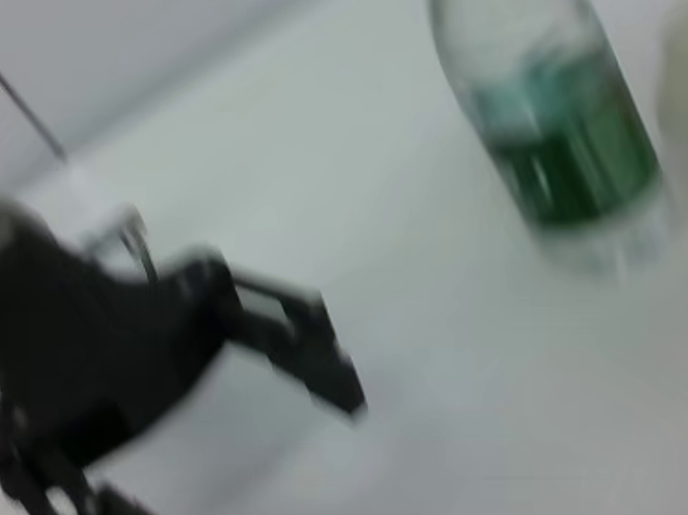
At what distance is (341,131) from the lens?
0.66 metres

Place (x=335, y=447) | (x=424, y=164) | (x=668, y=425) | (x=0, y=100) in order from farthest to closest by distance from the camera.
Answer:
1. (x=0, y=100)
2. (x=424, y=164)
3. (x=335, y=447)
4. (x=668, y=425)

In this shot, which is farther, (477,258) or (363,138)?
(363,138)

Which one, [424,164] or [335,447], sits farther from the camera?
[424,164]

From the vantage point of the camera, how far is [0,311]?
32.6cm

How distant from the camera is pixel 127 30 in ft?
2.73

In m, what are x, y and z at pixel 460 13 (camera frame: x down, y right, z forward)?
(-0.086, 0.041, 0.390)

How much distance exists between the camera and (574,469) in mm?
382

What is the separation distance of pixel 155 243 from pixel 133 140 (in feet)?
0.54

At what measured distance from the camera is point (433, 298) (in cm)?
49.1

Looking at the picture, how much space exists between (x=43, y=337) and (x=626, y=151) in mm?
220

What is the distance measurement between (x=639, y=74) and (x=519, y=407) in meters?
0.21

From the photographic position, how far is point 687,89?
1.433 feet

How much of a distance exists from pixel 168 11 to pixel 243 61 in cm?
7.5

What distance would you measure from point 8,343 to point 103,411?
37mm

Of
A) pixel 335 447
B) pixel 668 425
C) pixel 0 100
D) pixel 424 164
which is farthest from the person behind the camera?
pixel 0 100

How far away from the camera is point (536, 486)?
1.260 ft

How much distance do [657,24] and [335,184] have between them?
19.1 cm

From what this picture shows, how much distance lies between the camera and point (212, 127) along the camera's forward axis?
0.75 meters

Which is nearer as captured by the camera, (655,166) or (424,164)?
(655,166)

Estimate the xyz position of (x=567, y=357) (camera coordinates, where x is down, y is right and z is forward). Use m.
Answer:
(0.038, 0.085, 0.423)

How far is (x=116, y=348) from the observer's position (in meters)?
0.34

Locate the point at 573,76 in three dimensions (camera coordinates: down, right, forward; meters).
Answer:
(-0.065, 0.082, 0.393)
